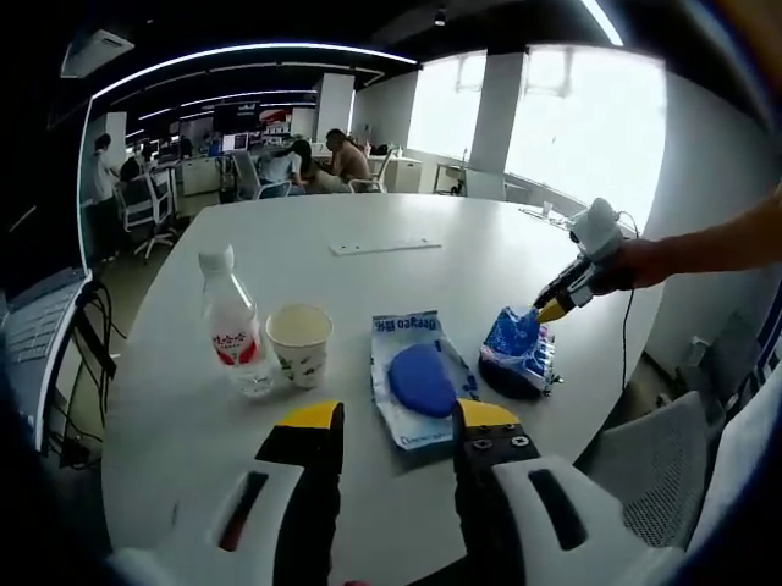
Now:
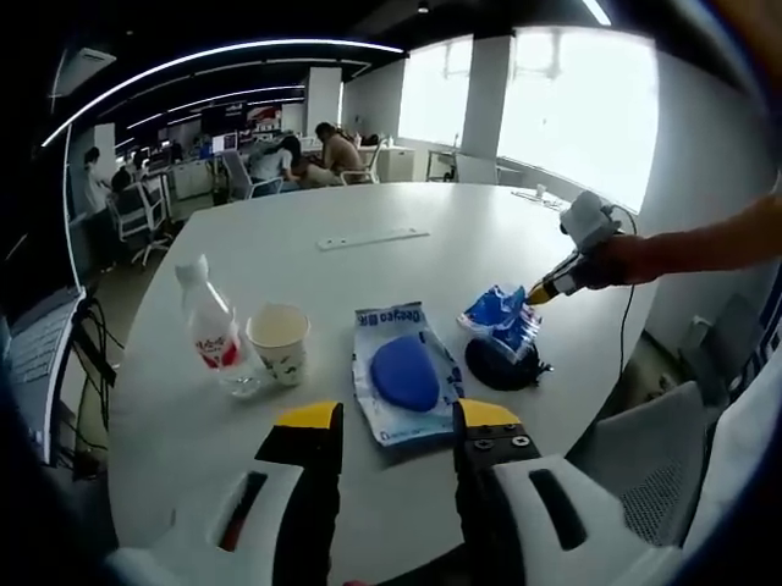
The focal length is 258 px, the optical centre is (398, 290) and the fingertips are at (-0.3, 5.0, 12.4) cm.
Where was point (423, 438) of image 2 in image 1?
[443, 443]
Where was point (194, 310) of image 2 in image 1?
[212, 304]
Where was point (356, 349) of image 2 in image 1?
[373, 354]
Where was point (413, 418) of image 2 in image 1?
[432, 423]
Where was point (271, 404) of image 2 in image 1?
[284, 405]
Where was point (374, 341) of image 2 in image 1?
[391, 347]
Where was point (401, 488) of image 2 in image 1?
[418, 493]
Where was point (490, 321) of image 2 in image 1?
[504, 333]
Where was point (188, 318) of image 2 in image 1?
[205, 311]
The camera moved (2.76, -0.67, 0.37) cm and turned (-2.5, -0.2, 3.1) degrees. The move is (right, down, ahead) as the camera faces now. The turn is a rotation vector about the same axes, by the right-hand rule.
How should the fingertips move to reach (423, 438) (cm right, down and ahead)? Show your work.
Same point in image 1: (443, 443)
Lens distortion: too large to triangulate
Estimated depth: about 21.7 cm
Right of the camera: about 2.4 cm
Down from the camera: about 14.2 cm
From the fingertips = (right, down, depth) - fingertips = (2.4, 14.2, 21.7) - (-0.3, 5.0, 12.4) = (2.7, 9.2, 9.3) cm
Between the fingers? no
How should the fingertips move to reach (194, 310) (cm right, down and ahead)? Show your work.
Same point in image 1: (212, 304)
Lens distortion: too large to triangulate
Estimated depth: about 17.6 cm
Right of the camera: about -18.1 cm
Down from the camera: about 1.8 cm
From the fingertips = (right, down, depth) - fingertips = (-18.1, 1.8, 17.6) - (-0.3, 5.0, 12.4) = (-17.8, -3.2, 5.2) cm
Between the fingers? no
